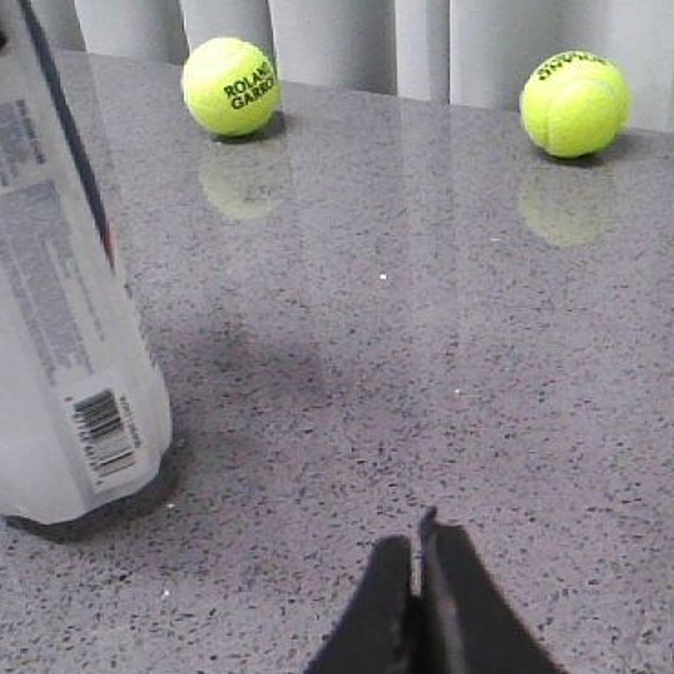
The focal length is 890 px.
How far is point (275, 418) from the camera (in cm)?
38.4
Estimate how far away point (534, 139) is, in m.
0.597
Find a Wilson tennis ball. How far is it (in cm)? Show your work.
Pixel: (226, 75)
Opposite edges: (188, 107), (271, 66)
Size in the image = √((271 - 188)² + (107 - 66)²) = 93 px
Actual size ≈ 6.6 cm
Distance from the camera = focal length · actual size / size in the image = 890 · 6.6 / 93 = 63.2 cm
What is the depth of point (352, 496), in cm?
34.1
